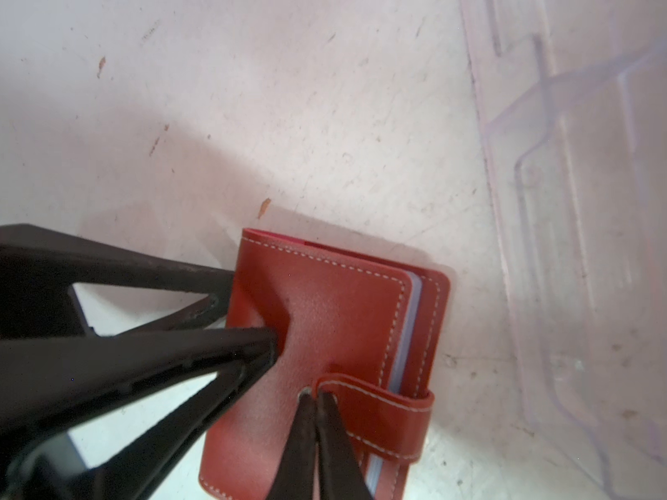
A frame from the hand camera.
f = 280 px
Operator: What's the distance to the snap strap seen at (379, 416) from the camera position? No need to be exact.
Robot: Maybe 0.10 m.
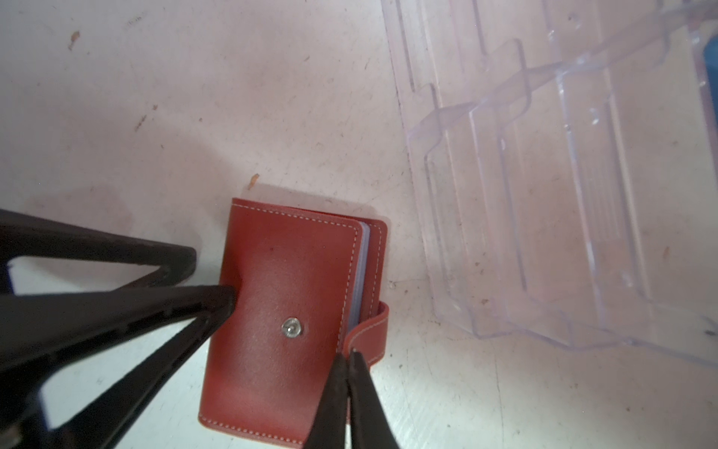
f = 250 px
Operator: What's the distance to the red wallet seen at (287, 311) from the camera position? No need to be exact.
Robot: Maybe 0.12 m.
